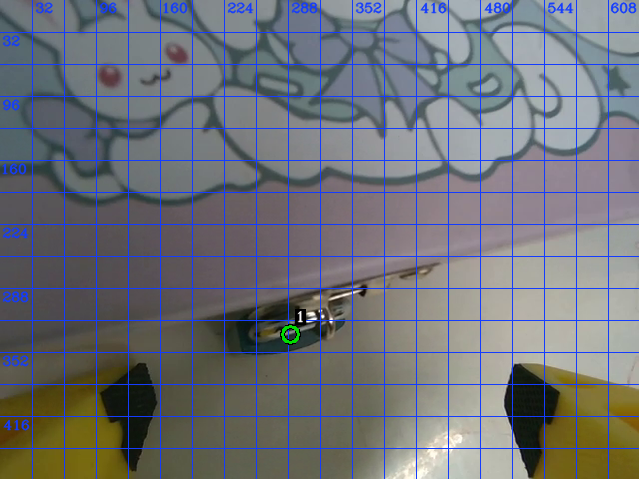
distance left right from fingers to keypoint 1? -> 0.4 inches to the left.
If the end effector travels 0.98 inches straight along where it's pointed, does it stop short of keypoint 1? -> No.
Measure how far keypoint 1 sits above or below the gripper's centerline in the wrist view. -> 0.3 inches up.
